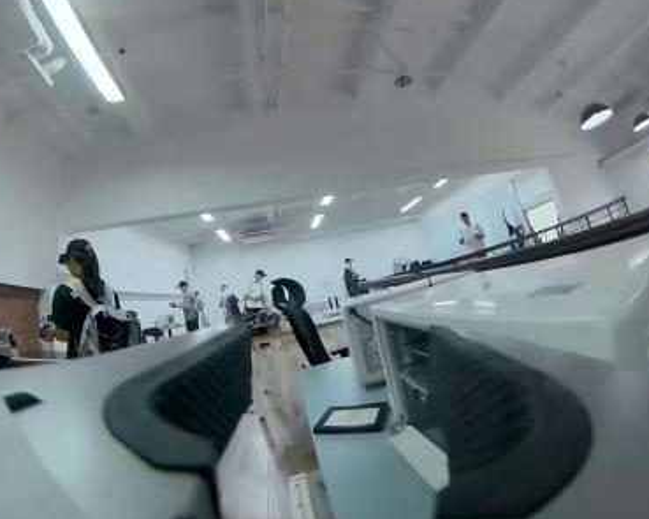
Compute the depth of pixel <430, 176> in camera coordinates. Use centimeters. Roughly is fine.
The depth is 343 cm.
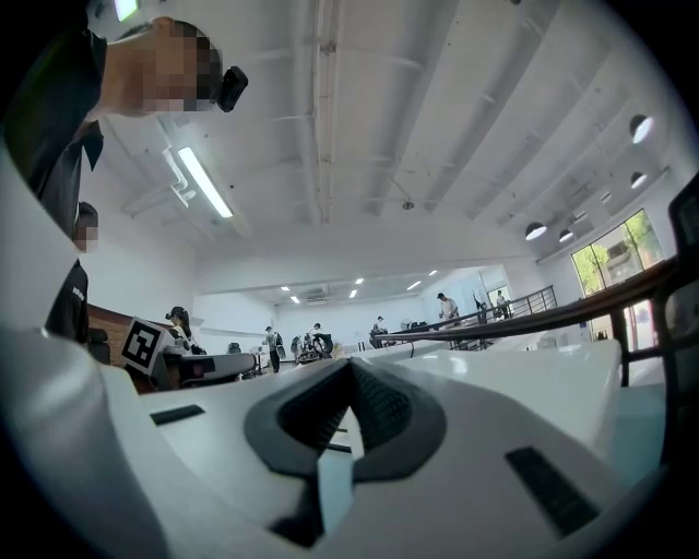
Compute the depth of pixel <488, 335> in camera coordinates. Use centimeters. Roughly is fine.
The depth is 65 cm.
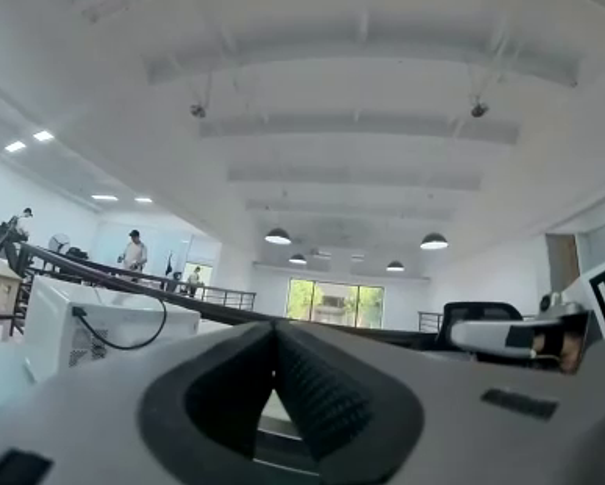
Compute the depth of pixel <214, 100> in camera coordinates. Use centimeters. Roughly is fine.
The depth is 294 cm.
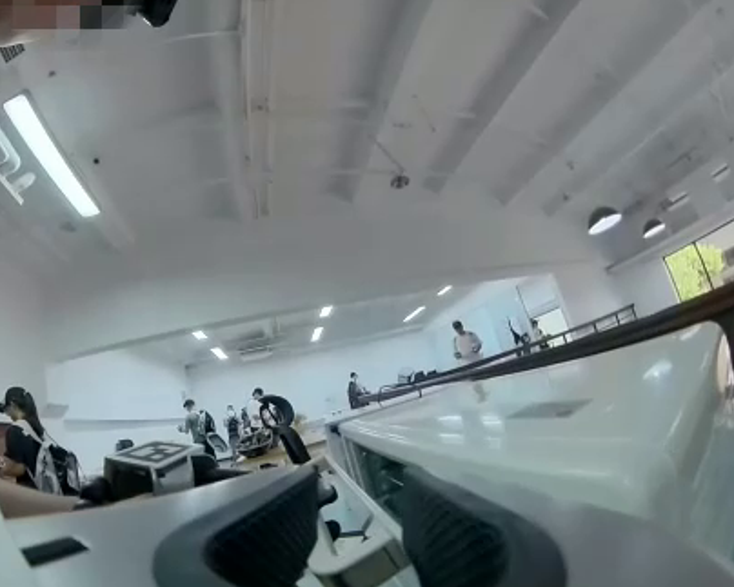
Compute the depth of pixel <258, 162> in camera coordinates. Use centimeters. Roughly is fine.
The depth is 255 cm.
